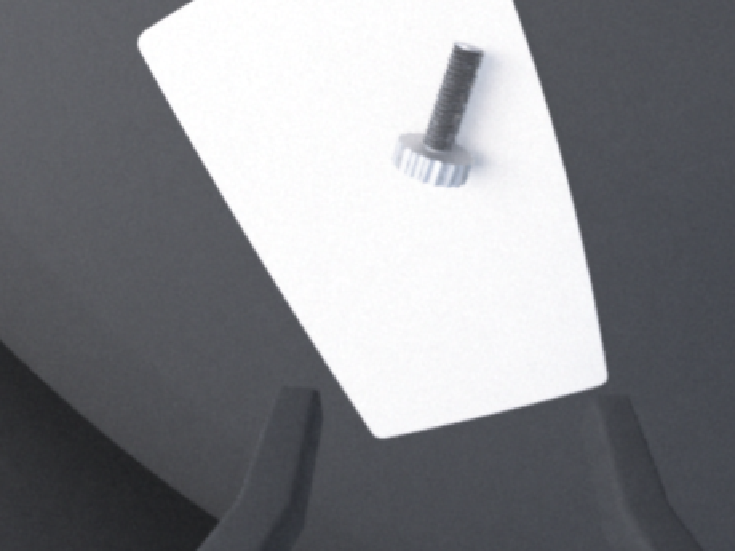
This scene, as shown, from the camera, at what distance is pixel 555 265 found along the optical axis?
0.371m

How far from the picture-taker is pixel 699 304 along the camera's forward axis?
1.236 feet

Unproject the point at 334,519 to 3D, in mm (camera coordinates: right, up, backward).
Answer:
(-42, -299, -597)

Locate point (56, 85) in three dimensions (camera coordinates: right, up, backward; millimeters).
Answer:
(-227, 142, -324)

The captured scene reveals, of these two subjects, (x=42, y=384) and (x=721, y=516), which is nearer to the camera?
(x=42, y=384)

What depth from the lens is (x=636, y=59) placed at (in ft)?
0.928

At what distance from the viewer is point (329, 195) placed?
1.175 feet

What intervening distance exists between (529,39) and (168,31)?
0.740ft

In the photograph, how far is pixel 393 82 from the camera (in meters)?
0.311

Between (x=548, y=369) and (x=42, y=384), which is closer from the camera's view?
(x=548, y=369)

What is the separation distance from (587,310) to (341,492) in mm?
344

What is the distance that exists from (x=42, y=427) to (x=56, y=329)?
0.120 metres

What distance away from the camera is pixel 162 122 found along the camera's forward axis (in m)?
0.338

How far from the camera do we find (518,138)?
1.056ft

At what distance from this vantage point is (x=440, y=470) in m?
0.521

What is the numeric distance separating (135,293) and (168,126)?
0.158 m
